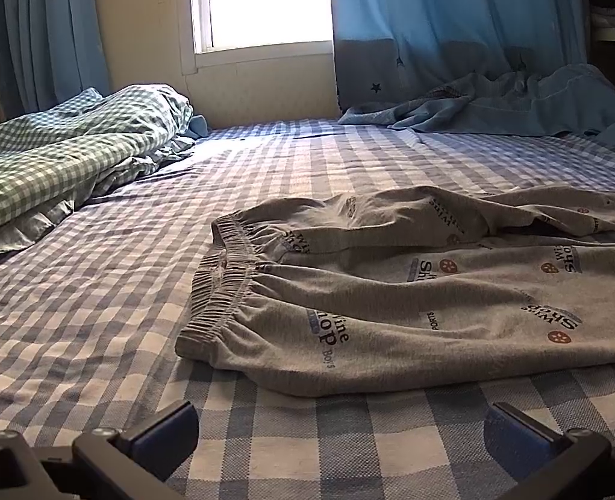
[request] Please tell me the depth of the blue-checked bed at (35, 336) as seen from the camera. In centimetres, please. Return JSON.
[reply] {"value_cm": 32.9}
